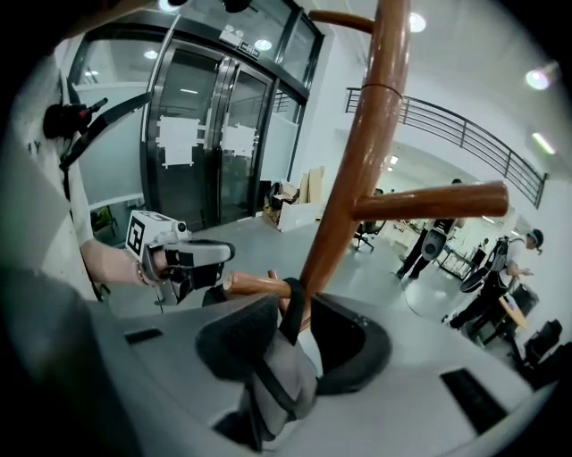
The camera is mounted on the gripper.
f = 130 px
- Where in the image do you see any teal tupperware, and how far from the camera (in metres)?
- No teal tupperware in view, so I can't say.
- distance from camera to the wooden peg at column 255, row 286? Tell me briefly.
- Estimated at 0.12 meters.
